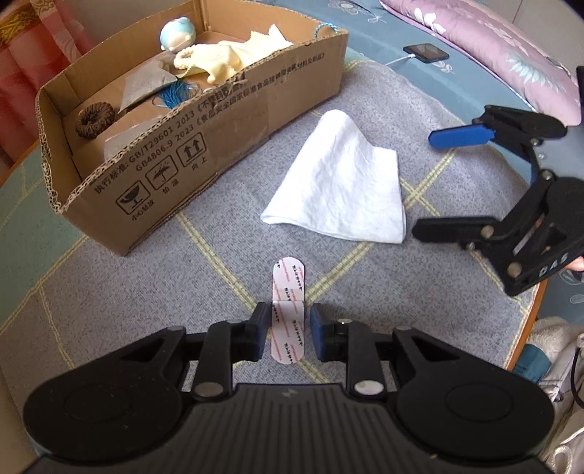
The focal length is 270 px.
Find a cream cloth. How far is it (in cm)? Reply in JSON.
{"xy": [226, 58], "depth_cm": 21.4}
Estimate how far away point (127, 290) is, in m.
0.17
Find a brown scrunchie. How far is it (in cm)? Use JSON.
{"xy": [95, 119], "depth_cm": 20.5}
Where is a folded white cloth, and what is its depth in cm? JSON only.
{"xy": [341, 182], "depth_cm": 18.9}
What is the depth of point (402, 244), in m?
0.19
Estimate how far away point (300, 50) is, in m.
0.16
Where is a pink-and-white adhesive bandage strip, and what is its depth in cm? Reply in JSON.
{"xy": [288, 302], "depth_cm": 17.4}
